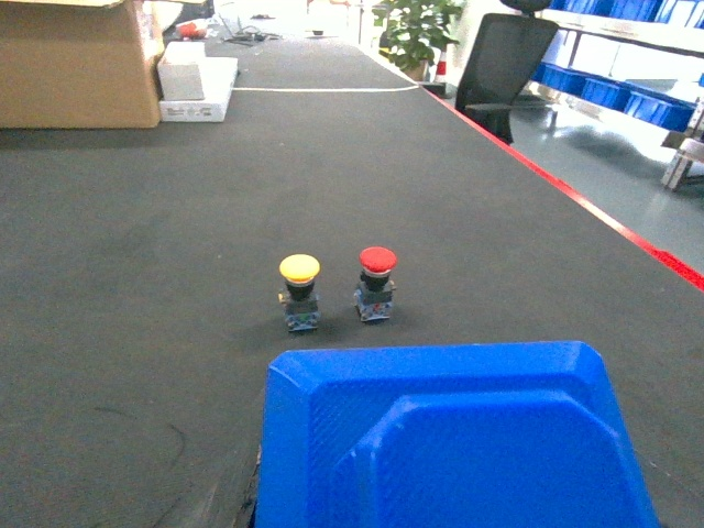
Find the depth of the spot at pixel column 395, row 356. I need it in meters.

Around 0.074 meters

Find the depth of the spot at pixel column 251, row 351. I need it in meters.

Around 0.453 meters

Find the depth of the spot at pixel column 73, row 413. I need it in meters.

Around 0.382 meters

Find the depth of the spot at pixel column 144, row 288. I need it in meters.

Around 0.530 meters

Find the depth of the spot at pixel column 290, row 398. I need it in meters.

Around 0.072 meters

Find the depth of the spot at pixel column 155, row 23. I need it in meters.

Around 1.012 meters

